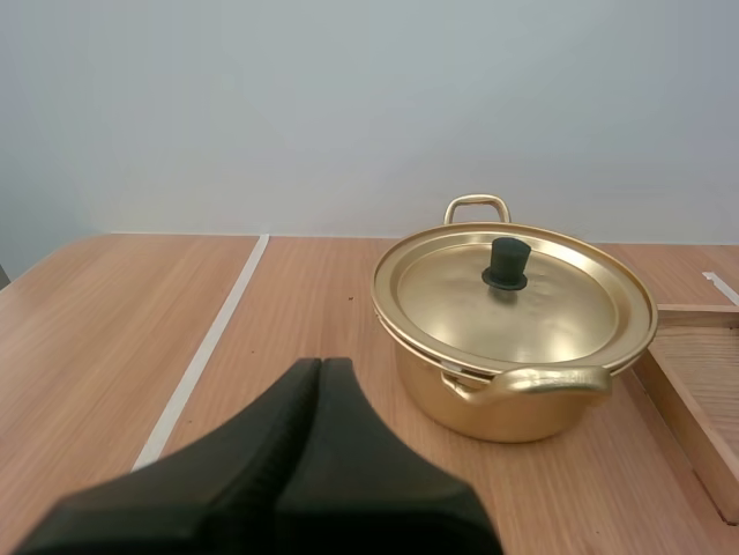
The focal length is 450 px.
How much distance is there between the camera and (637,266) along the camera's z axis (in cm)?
44.7

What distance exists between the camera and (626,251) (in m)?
0.473

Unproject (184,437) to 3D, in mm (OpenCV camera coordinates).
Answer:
(-118, 98, 272)

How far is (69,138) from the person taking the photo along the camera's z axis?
45.6cm

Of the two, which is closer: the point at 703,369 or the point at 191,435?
the point at 191,435

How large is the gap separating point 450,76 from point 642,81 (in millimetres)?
173

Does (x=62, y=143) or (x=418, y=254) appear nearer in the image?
(x=418, y=254)

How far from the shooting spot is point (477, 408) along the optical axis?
0.241 metres

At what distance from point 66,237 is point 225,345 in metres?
0.318

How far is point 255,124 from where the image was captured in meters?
0.440

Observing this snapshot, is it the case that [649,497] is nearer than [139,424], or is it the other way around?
[649,497]

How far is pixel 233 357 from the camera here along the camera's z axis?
333 mm

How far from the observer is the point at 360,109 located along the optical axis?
16.86 inches

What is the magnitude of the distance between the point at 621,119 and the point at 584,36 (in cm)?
8.6

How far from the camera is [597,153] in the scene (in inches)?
17.24

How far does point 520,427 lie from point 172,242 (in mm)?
410

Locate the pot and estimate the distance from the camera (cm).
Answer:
(520, 407), 23.1 cm

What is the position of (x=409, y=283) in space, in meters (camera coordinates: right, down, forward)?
(0.021, 0.005, 0.295)
